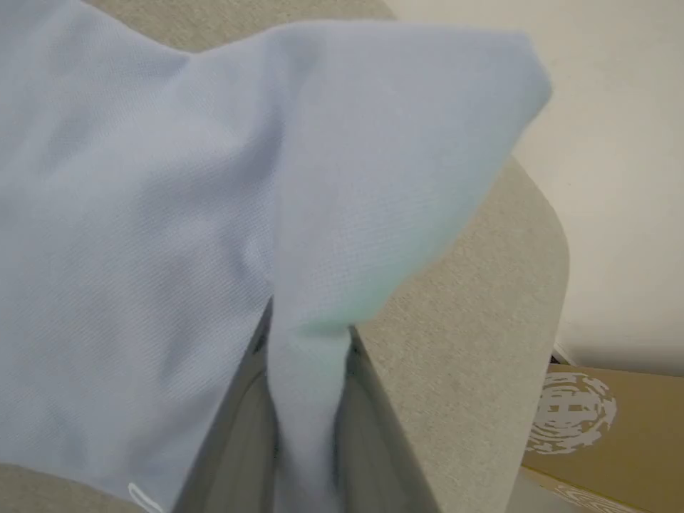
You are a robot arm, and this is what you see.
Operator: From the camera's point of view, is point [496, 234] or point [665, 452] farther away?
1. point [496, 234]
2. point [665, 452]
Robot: 2. point [665, 452]
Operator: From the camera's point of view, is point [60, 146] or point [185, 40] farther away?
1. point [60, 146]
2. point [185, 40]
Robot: 2. point [185, 40]
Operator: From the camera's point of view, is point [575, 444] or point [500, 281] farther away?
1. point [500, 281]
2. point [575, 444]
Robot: 2. point [575, 444]
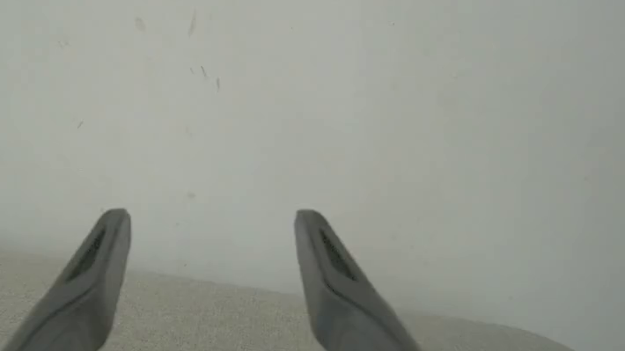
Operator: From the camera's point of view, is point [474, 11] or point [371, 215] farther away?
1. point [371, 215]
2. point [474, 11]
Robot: 1. point [371, 215]
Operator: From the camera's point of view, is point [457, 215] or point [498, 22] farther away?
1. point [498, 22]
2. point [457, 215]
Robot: 2. point [457, 215]
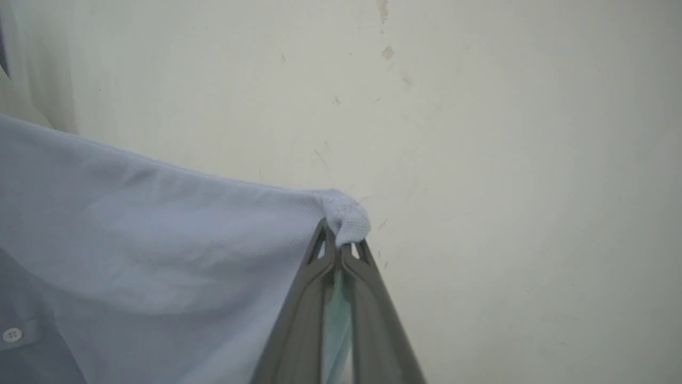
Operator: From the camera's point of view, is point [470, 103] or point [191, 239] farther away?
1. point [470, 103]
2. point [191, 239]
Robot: 1. point [470, 103]
